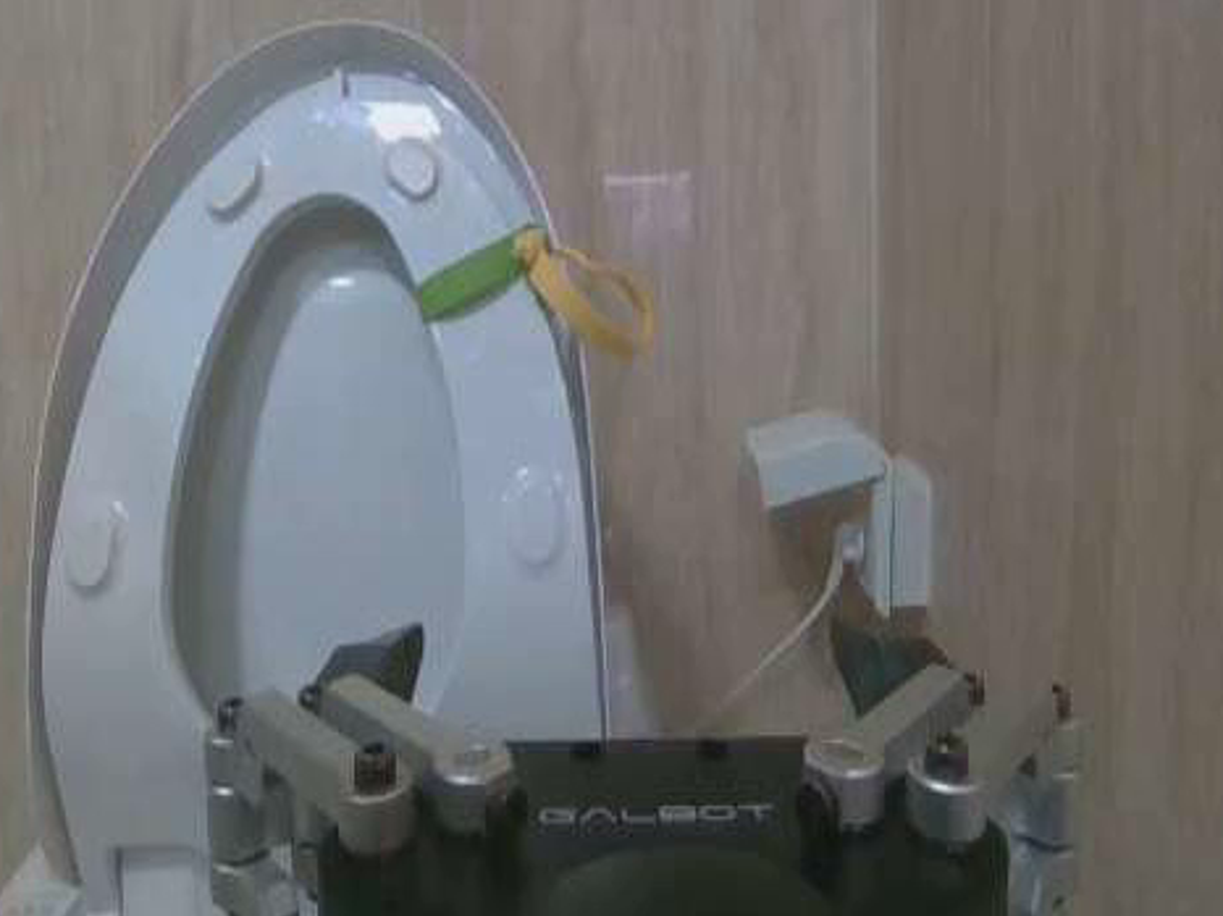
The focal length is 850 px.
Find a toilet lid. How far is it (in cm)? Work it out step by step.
Position in the image: (290, 468)
Edges: (39, 475), (589, 450)
Span in the image = sqrt((589 - 39)^2 + (475 - 450)^2) = 551 px
Physical span ≈ 36.5 cm
Depth = focal length * physical span / span in the image = 850 * 36.5 / 551 = 56.3 cm
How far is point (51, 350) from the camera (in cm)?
87.6
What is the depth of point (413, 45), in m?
0.603
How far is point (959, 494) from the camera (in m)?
0.697
